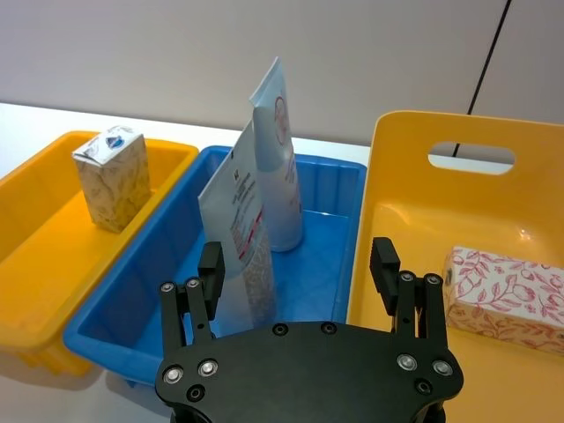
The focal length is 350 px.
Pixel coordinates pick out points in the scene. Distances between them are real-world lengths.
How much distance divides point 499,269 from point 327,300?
14.9 cm

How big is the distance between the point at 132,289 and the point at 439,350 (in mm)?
235

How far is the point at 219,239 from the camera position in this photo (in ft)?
0.580

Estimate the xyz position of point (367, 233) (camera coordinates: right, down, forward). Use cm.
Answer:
(8.9, 2.4, 36.4)

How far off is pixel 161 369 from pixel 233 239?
3.26 inches

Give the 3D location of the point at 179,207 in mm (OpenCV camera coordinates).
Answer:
(-99, -2, 330)

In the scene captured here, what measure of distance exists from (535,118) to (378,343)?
0.464m

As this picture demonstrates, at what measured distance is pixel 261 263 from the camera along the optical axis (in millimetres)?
222

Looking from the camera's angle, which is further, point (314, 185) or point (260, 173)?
point (314, 185)

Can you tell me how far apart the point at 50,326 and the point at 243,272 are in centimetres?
13.5

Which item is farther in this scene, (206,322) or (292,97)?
(292,97)

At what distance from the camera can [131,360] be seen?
0.209 meters

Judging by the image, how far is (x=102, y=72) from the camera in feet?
1.787

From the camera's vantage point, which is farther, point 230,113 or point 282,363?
point 230,113

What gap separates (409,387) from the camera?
0.320 feet

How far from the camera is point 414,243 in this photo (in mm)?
362

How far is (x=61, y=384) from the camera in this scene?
0.269m

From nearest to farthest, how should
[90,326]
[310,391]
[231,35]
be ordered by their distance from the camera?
[310,391] < [90,326] < [231,35]

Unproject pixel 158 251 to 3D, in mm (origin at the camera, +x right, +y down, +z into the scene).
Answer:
(-110, 36, 303)

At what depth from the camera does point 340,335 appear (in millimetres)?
116

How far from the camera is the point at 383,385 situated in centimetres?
9.8

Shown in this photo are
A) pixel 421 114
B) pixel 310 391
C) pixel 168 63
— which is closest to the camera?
pixel 310 391

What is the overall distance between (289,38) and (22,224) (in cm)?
37.9
